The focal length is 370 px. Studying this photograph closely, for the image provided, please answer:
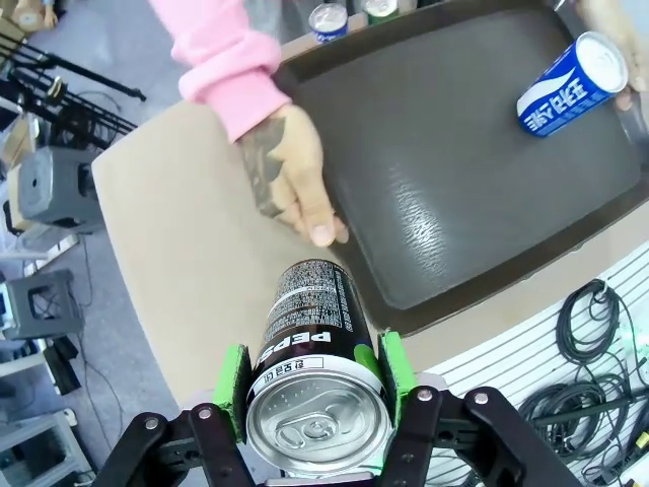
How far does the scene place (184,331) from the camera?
59.8 centimetres

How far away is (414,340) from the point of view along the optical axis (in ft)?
1.817

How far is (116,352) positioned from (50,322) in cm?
38.3

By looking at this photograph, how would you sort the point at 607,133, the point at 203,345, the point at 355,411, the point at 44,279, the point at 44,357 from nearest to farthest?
the point at 355,411
the point at 607,133
the point at 203,345
the point at 44,279
the point at 44,357

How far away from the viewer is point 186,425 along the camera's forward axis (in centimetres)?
10.1

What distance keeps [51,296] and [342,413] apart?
218.2 cm

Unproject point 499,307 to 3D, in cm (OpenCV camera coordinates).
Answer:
(28.0, 9.5, 53.7)

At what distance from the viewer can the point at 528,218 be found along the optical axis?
14.02 inches

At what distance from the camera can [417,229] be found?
0.376 metres

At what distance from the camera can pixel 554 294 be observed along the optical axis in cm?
52.6

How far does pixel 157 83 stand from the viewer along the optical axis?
155.1 cm

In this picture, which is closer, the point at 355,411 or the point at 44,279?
the point at 355,411

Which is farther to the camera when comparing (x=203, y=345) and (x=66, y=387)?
(x=66, y=387)

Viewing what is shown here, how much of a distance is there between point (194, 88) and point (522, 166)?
1.108 ft

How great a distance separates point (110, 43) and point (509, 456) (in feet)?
7.578

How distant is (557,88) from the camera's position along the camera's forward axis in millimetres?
258

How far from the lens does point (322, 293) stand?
0.567ft

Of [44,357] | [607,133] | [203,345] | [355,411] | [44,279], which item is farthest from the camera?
[44,357]

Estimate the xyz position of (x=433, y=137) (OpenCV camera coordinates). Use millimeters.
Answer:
(117, -119, 371)

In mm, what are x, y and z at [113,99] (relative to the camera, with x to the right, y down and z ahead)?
(-1090, -767, 1579)

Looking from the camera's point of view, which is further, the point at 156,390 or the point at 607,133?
the point at 156,390

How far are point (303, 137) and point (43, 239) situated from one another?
2095mm

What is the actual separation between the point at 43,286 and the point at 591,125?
212.5 cm
